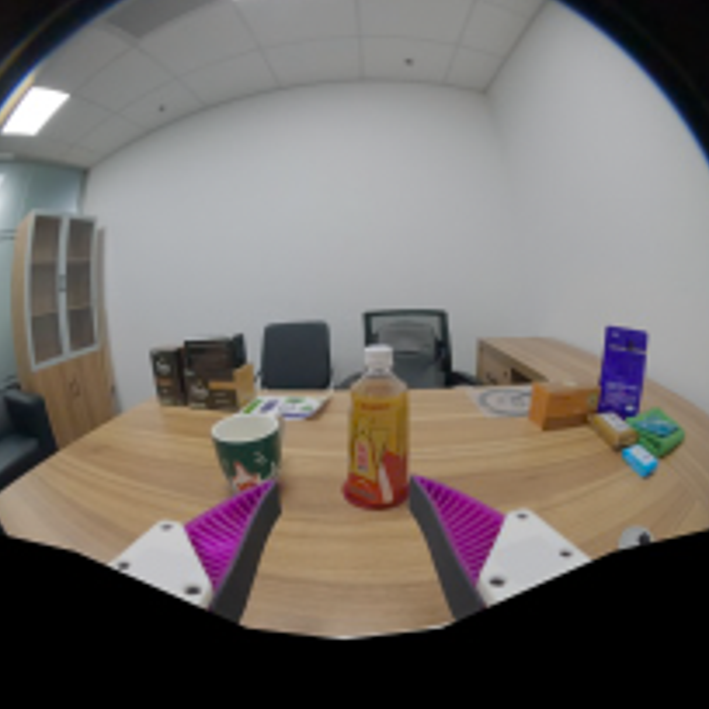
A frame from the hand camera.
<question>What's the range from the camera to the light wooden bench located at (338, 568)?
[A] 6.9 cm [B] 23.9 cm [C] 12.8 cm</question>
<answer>B</answer>
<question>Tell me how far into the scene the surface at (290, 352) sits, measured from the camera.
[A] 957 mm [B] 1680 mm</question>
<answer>B</answer>
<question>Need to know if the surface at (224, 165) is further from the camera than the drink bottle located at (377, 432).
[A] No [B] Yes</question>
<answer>B</answer>
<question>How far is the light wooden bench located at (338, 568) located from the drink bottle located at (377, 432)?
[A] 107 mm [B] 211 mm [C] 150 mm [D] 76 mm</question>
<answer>C</answer>
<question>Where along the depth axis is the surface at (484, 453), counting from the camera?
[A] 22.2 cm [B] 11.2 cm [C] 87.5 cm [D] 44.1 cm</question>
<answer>D</answer>
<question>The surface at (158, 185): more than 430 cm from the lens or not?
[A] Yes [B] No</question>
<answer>B</answer>
